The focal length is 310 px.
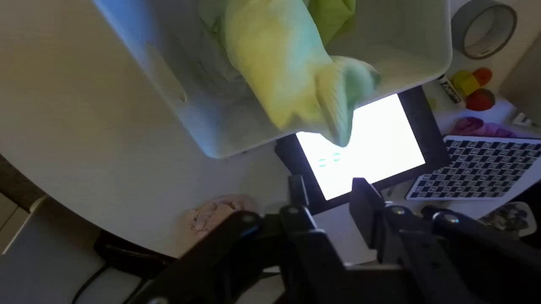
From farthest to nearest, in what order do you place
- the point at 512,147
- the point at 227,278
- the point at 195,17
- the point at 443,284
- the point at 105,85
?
1. the point at 512,147
2. the point at 105,85
3. the point at 195,17
4. the point at 227,278
5. the point at 443,284

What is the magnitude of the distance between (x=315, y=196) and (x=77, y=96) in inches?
20.17

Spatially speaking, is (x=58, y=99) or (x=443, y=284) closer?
(x=443, y=284)

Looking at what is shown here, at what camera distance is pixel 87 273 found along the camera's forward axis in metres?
0.911

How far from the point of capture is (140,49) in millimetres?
415

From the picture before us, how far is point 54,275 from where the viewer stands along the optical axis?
0.834m

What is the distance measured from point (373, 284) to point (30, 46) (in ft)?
2.167

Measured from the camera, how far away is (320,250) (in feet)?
0.310

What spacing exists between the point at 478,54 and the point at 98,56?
66.6 centimetres

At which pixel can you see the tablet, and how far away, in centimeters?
[380,139], 59.6 centimeters

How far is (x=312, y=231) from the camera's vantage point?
0.105 m

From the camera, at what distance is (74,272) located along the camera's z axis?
88.0 cm

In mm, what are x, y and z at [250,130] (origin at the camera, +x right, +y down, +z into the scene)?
(-34, -39, 505)

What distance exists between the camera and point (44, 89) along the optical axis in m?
0.580

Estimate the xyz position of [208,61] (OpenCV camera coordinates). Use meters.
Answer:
(-0.110, -0.162, 0.539)

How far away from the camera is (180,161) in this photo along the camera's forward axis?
69.4 cm

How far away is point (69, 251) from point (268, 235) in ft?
3.234

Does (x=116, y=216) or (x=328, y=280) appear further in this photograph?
(x=116, y=216)
